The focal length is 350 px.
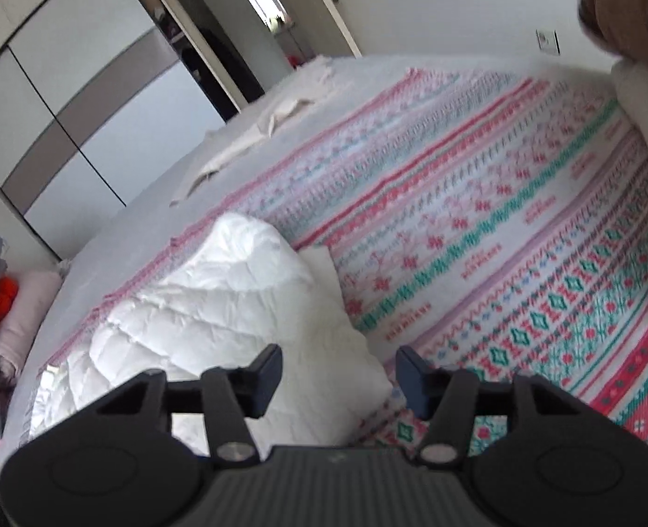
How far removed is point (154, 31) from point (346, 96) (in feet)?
5.65

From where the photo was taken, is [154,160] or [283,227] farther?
[154,160]

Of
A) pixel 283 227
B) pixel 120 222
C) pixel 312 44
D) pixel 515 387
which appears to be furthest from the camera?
pixel 312 44

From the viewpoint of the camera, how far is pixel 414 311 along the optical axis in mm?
238

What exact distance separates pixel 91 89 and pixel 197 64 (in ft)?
2.31

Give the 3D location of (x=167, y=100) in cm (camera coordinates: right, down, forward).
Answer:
(-96.6, -100.3, 180.6)

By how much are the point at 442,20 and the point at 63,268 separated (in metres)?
2.05

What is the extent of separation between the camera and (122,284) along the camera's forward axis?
2.127ft

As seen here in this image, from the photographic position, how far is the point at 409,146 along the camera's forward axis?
1.349 ft

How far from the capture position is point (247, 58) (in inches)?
125.80

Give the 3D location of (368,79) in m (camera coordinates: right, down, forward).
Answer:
(0.103, -0.438, 0.734)

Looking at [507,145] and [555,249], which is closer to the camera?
[555,249]

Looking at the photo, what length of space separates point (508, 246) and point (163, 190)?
43.54 inches

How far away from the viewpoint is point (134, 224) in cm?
98.2

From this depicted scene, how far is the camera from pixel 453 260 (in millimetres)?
250

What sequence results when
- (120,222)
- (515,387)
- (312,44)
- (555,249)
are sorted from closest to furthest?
1. (515,387)
2. (555,249)
3. (120,222)
4. (312,44)

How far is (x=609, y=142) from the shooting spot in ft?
0.75

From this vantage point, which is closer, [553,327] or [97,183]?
[553,327]

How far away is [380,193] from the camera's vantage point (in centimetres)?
36.9

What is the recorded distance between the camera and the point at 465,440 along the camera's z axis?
58 mm

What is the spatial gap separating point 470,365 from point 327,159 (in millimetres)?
398

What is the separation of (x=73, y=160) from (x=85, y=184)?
0.19m

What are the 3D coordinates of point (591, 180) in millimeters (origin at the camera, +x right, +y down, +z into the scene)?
(223, -72, 219)
